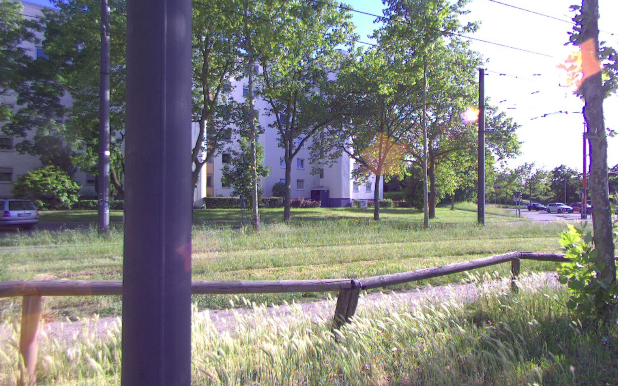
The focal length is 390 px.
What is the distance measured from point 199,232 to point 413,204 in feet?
130

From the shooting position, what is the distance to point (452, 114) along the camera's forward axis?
89.4 feet

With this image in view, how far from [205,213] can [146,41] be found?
27903mm

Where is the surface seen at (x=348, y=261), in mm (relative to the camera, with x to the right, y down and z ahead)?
(835, 1391, 8156)

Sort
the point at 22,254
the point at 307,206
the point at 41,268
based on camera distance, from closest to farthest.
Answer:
the point at 41,268 < the point at 22,254 < the point at 307,206

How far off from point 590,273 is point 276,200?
1630 inches

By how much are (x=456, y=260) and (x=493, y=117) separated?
26725mm

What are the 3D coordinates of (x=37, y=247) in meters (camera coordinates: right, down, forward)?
(-6.57, 1.27, 9.44)

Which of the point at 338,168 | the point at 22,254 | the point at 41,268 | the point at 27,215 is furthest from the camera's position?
the point at 338,168

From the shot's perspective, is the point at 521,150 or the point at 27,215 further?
the point at 521,150

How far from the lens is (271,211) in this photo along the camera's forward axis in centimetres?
3427

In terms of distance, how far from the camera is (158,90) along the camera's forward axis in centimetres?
184

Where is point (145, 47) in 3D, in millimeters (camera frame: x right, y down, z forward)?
(-771, -662, 1846)

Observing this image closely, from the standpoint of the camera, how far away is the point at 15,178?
35.5m

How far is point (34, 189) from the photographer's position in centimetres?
3231

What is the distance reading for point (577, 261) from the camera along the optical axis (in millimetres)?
4385

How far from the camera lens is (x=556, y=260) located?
4.60 m

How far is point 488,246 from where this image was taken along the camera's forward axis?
11.1m

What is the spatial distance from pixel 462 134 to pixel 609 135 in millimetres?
25788

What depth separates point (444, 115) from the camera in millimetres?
29220

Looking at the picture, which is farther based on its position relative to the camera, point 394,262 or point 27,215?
point 27,215

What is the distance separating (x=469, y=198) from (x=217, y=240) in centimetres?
6408

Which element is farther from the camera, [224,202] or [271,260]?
[224,202]
